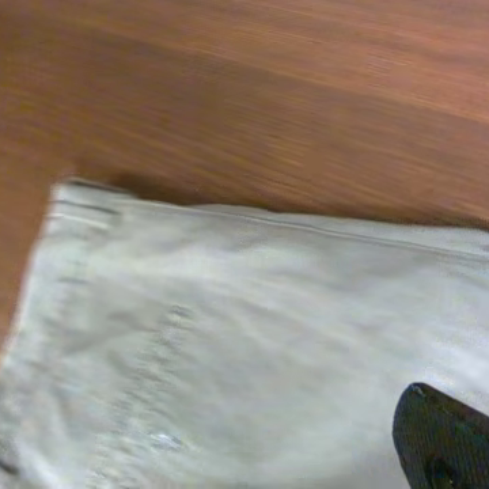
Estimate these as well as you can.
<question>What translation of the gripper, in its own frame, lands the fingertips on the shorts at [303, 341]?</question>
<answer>Right 2.6 inches / down 3.6 inches / forward 5.6 inches</answer>
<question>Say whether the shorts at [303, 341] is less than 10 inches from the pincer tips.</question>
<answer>Yes</answer>
